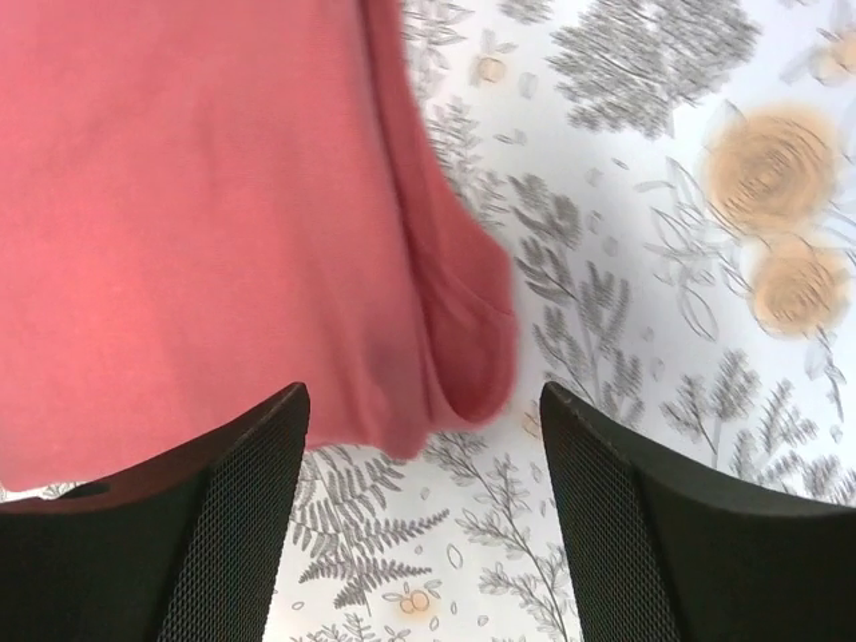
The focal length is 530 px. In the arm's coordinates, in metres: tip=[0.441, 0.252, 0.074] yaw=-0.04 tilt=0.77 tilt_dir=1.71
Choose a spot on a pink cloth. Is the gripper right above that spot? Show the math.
Pink cloth: at (233, 221)
Going straight down, the gripper lands at: (449, 361)
Offset right in the picture ≈ -0.079 m
Offset up in the picture ≈ 0.052 m
Picture right, in the arm's axes = (cos(yaw), sin(yaw)) = (cos(-0.04), sin(-0.04)) = (0.999, -0.040)
Picture up, in the arm's axes = (-sin(yaw), cos(yaw)) = (0.040, 0.999)
Move = offset right * picture right + offset up * picture up = -0.079 * (0.999, -0.040) + 0.052 * (0.040, 0.999) = (-0.077, 0.055) m
Target = tip + move = (0.441, 0.252) + (-0.077, 0.055) = (0.364, 0.307) m
Length of the move = sqrt((-0.077)^2 + 0.055^2) = 0.095 m
Lined up (within 0.02 m)? 0.095 >= 0.02, so no
